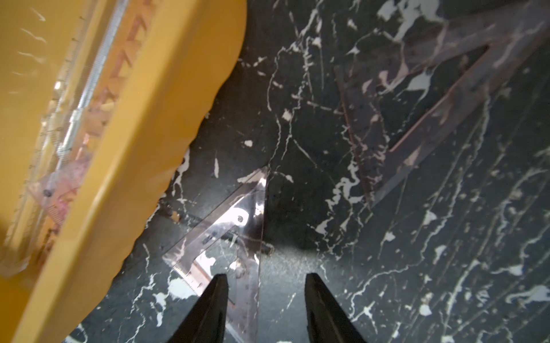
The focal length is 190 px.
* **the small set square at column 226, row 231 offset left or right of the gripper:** left: 1.0 inches
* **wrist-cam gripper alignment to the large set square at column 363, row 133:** right: 1.9 inches / up: 2.4 inches
